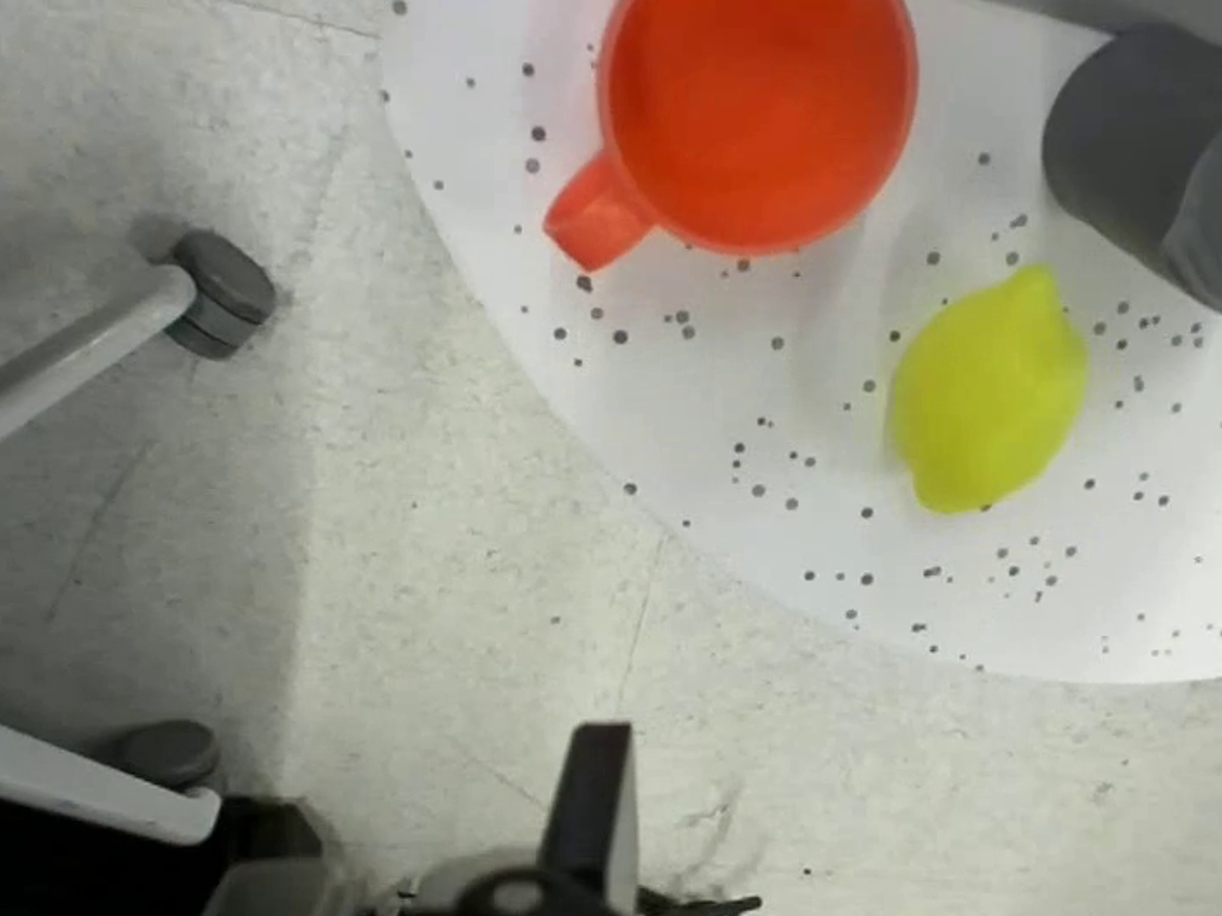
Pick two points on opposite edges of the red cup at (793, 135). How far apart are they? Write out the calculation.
Physical span ≈ 5.6 cm
Edges: (604, 135), (906, 135)
Apparent span = 906 - 604 = 302 px
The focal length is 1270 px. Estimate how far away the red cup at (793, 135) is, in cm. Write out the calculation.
Distance = focal length * physical span / apparent span = 1270 * 5.6 / 302 = 23.5 cm
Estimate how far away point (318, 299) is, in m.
0.766
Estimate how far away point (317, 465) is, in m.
0.818
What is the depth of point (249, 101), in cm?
71.0
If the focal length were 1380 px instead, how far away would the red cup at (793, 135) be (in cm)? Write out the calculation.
Distance = focal length * physical span / apparent span = 1380 * 5.6 / 302 = 25.6 cm
